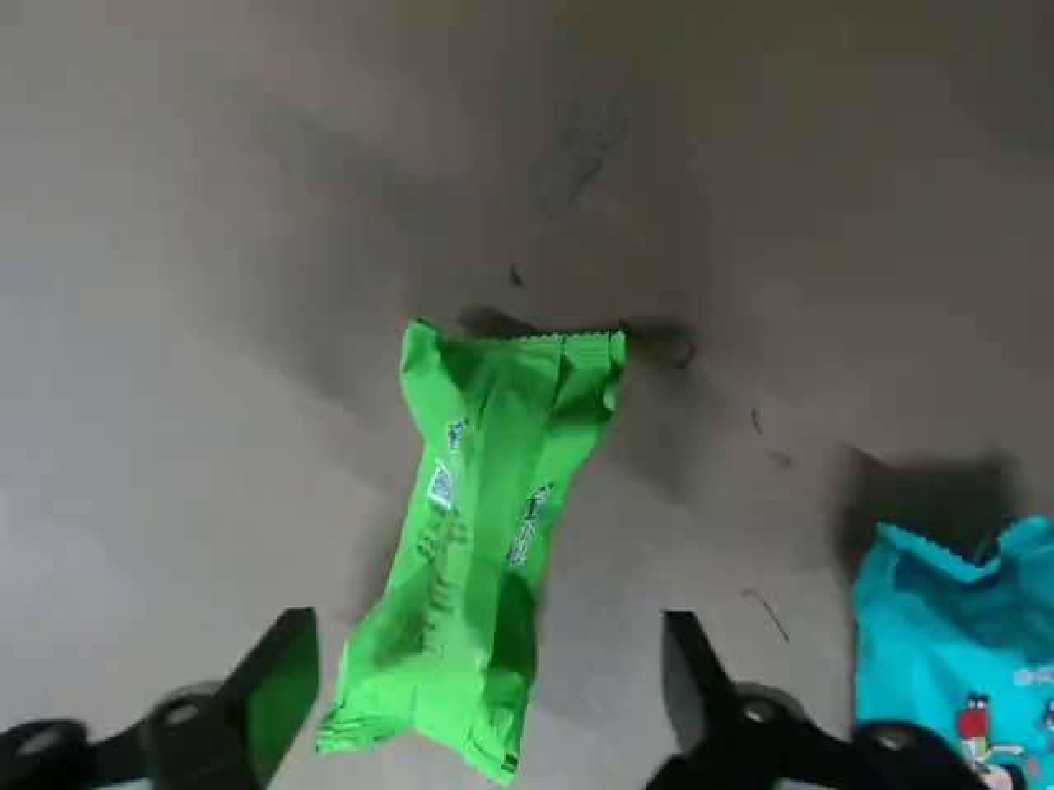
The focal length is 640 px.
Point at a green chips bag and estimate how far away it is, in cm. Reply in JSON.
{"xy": [511, 412], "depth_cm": 16.0}
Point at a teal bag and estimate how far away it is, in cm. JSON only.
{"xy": [952, 632], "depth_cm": 15.9}
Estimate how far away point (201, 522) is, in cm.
19.7
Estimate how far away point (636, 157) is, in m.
0.187
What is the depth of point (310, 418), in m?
0.194
